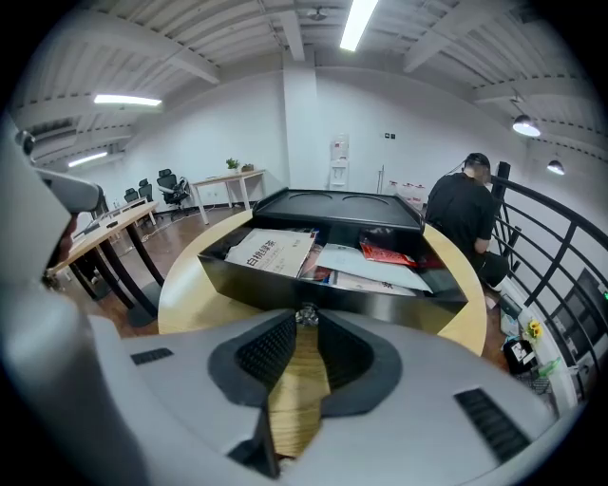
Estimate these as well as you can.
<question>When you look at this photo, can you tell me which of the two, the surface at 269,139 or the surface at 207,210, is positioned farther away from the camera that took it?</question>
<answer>The surface at 207,210 is the farther one.</answer>
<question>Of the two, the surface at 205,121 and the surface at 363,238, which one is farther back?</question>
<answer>The surface at 205,121 lies farther out.</answer>
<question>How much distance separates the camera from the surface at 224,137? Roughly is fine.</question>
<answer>228 centimetres from the camera.</answer>
